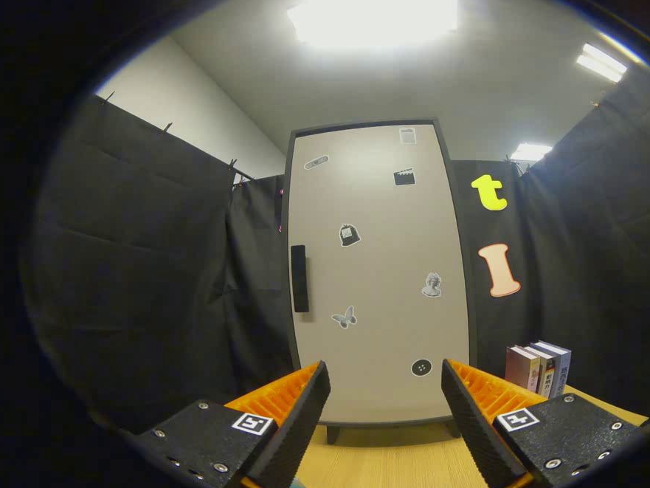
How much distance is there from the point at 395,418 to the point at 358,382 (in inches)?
5.06

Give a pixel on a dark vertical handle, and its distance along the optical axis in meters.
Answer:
(299, 277), 0.465 meters

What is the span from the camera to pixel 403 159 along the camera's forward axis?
18.83 inches

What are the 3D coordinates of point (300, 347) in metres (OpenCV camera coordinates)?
(-0.059, 0.233, 0.445)

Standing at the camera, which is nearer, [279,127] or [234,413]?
[234,413]

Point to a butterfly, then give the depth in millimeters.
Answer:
(346,318), 435 millimeters

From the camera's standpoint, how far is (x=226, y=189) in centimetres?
154.7

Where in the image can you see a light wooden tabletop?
(388, 474)

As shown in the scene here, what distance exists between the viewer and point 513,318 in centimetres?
90.2

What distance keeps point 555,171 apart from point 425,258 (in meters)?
0.918

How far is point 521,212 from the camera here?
40.15 inches

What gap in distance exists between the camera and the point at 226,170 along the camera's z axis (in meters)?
1.586

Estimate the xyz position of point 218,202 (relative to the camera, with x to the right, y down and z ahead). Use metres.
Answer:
(-0.712, -0.311, 1.454)

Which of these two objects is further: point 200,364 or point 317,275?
point 200,364

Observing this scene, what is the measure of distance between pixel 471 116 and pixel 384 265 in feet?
8.879

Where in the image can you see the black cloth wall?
[611, 282]

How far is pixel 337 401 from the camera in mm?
396

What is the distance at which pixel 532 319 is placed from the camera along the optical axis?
2.622 ft

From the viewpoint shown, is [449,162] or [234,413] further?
[449,162]

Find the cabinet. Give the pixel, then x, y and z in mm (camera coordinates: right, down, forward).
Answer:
(381,282), at (104, 81, 433)

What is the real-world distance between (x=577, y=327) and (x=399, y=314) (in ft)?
2.617

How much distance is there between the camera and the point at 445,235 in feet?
1.366
